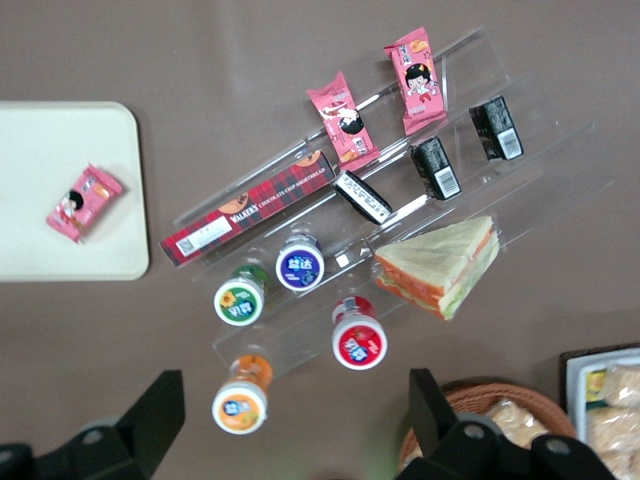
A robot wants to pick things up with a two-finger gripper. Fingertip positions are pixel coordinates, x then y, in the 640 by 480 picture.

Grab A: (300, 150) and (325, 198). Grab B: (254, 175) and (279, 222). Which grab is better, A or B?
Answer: B

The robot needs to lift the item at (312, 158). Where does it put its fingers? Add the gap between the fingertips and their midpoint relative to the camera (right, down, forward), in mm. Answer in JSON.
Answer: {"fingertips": [[238, 188], [262, 228]], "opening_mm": 62, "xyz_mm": [-98, -42, 511]}

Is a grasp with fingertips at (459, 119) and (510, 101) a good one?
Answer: Yes

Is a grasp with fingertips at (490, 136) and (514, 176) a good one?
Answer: No

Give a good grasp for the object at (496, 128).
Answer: [[470, 150], [517, 120]]

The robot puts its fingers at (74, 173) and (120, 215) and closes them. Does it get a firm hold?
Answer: Yes

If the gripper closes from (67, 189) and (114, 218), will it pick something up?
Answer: Yes

